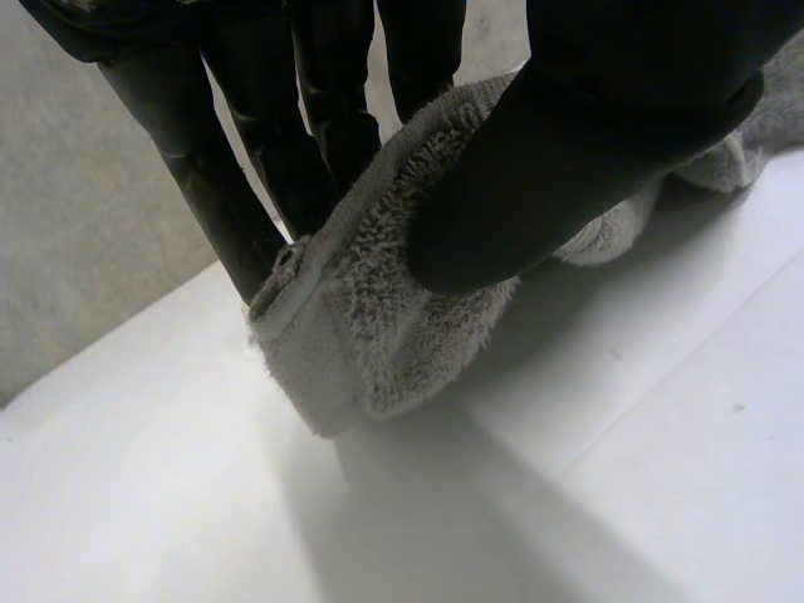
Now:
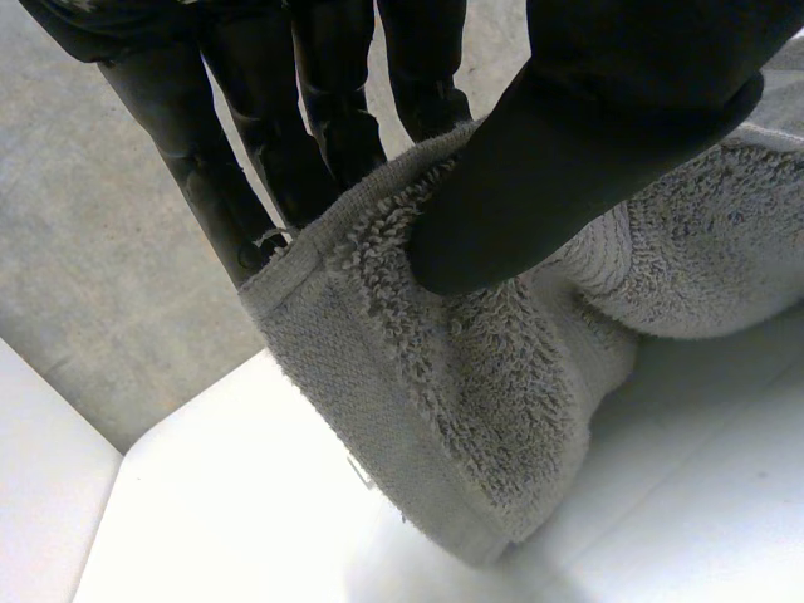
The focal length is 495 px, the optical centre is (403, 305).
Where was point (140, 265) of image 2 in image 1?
[7, 188]
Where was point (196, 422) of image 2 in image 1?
[86, 374]
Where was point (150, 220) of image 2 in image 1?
[16, 132]
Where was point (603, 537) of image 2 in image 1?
[541, 487]
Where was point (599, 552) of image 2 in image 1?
[536, 506]
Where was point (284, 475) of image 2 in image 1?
[174, 428]
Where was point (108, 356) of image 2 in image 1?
out of view
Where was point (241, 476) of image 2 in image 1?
[127, 432]
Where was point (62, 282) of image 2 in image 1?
out of view
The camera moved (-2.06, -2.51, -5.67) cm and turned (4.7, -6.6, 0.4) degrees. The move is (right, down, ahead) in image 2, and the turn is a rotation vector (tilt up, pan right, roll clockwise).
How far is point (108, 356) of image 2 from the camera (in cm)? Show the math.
Match in image 1: out of view, so can't triangulate
Depth ≈ 63.4 cm
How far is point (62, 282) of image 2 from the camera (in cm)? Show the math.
Match in image 1: out of view, so can't triangulate
Depth ≈ 59.7 cm
